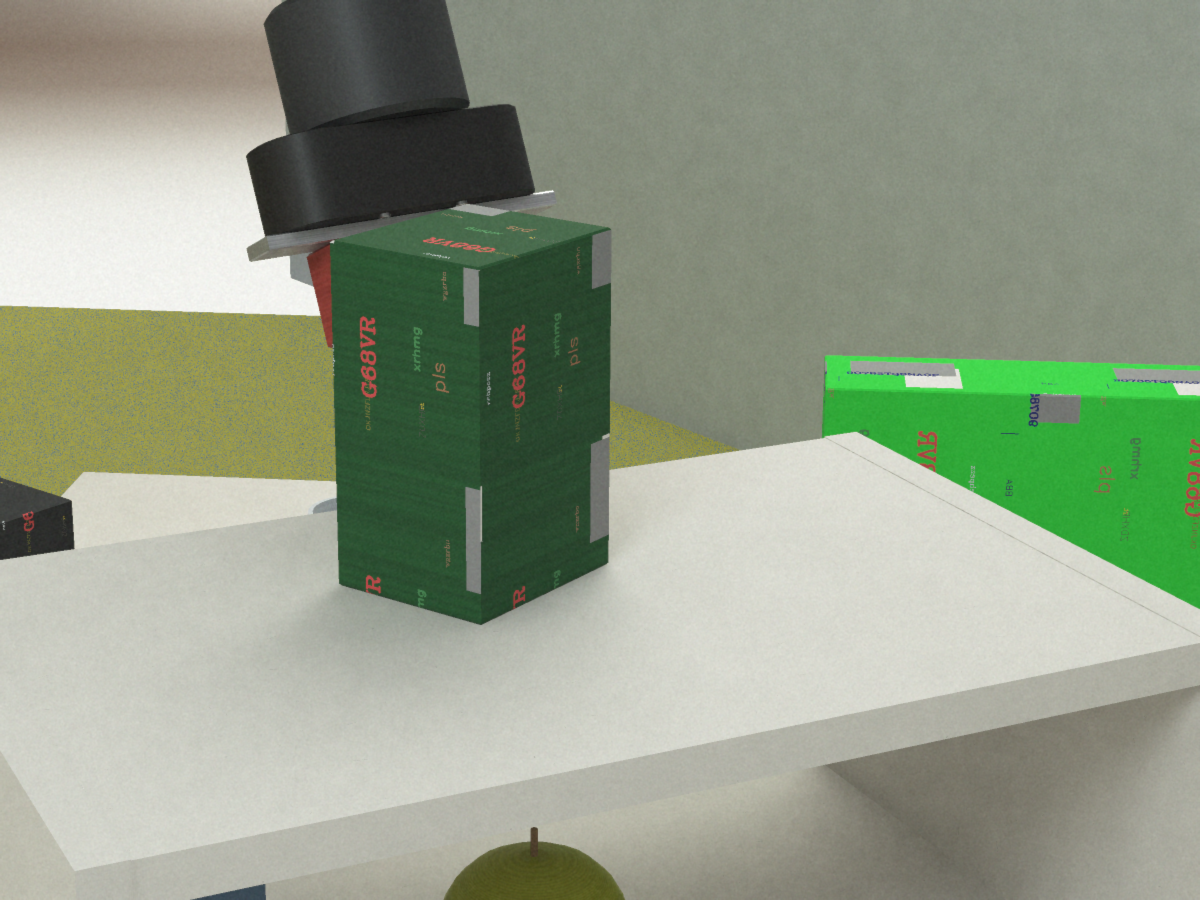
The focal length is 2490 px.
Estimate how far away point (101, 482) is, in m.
1.942
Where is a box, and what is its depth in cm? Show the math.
Pixel: (471, 408)
Endpoints: (467, 620), (471, 204)
Size in the image = √((471 - 467)² + (620 - 204)²) = 416 px
Actual size ≈ 15.0 cm
Depth = focal length · actual size / size in the image = 2490 · 15.0 / 416 = 89.8 cm
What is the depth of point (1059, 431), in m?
1.143
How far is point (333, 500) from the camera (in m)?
1.663
